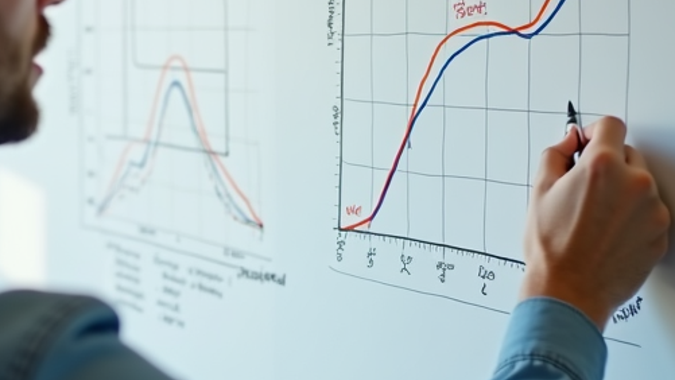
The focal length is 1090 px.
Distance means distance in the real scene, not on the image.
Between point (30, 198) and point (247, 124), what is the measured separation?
0.73m

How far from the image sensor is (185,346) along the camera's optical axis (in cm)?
164

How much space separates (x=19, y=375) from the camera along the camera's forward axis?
0.61 metres

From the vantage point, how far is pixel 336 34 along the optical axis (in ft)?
4.26

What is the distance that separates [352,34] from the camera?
1275mm

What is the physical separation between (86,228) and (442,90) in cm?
87

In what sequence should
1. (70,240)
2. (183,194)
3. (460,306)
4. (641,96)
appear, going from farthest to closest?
(70,240) → (183,194) → (460,306) → (641,96)

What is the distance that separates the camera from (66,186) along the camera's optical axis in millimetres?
1880

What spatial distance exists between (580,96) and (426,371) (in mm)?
369

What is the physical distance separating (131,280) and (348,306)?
1.74ft

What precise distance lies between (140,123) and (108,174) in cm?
14

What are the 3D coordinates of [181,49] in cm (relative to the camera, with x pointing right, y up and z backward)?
(-23, 21, -157)

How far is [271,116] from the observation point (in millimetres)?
1416

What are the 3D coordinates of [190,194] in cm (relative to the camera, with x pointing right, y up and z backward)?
(-21, -1, -158)

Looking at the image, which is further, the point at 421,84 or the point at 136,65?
the point at 136,65

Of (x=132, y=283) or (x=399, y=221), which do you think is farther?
(x=132, y=283)

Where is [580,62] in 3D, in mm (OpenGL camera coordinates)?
(225, 120, -1046)

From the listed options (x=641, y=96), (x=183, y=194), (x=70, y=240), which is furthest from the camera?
(x=70, y=240)

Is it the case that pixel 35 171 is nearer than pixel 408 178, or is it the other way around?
pixel 408 178

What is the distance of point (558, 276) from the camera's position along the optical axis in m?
0.94

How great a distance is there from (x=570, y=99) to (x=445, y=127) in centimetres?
16

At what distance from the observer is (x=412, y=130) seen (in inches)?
47.5

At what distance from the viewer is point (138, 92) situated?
1.67 metres
